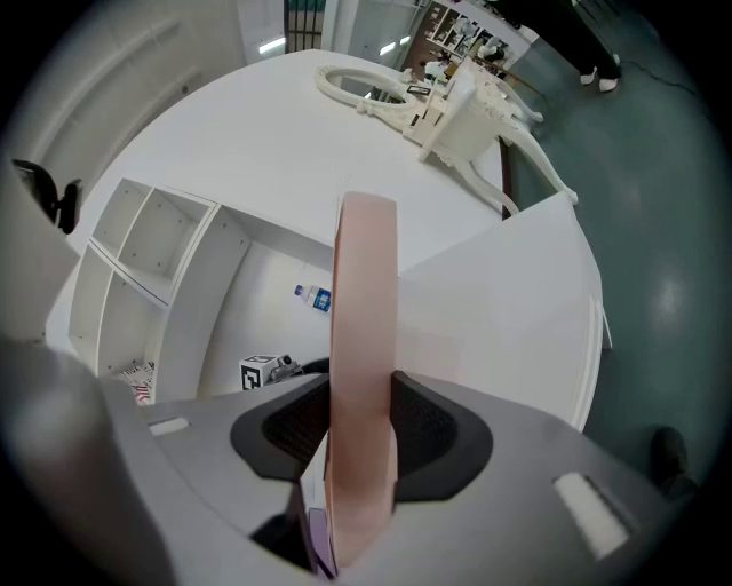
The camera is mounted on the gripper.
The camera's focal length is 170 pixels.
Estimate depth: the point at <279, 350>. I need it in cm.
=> 57.3cm.
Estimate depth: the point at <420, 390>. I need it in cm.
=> 8.0cm.
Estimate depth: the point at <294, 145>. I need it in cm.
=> 64.0cm.
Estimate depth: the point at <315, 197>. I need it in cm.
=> 64.3cm.
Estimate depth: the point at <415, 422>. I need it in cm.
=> 7.6cm.
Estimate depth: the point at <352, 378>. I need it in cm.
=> 10.2cm.
